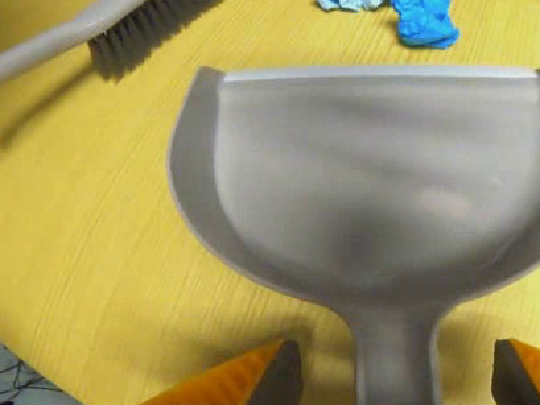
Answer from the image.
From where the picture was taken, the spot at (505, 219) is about 7 inches away.
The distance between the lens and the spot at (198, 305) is 8 inches.
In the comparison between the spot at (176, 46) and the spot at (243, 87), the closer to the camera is the spot at (243, 87).
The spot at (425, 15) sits 9 inches from the camera.
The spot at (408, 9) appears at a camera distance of 9 inches.
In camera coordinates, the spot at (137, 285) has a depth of 8 inches.
